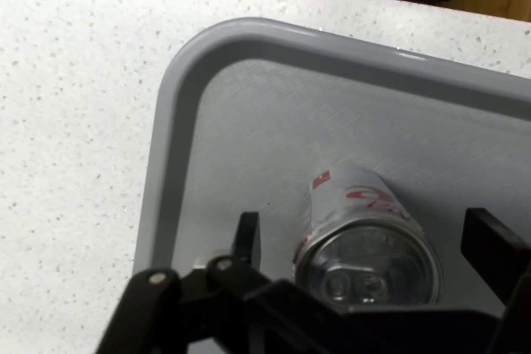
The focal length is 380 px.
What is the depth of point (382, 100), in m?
0.225
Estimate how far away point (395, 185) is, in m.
0.235
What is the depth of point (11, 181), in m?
0.255
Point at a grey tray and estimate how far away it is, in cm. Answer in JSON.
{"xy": [290, 99], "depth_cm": 22.9}
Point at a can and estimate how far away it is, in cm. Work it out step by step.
Location: (366, 260)
Opposite edges: (301, 238), (424, 233)
Span in pixels = √((424 - 301)² + (238 - 233)²) = 123 px
Actual span ≈ 4.4 cm
Distance = focal length × actual span / span in pixels = 380 × 4.4 / 123 = 13.6 cm
